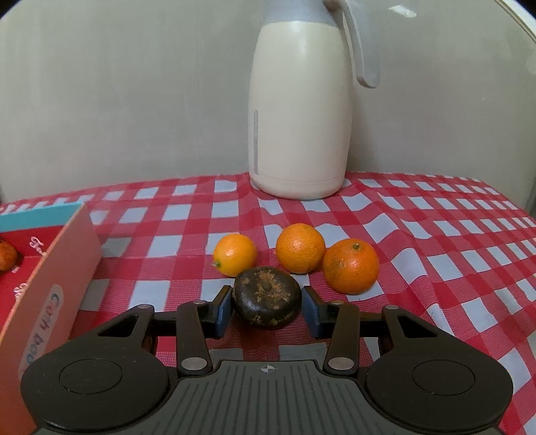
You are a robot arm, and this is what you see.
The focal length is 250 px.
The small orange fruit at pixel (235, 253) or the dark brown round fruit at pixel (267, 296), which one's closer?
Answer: dark brown round fruit
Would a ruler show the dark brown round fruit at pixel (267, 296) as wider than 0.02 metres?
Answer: Yes
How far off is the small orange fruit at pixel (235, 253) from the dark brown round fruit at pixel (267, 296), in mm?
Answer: 59
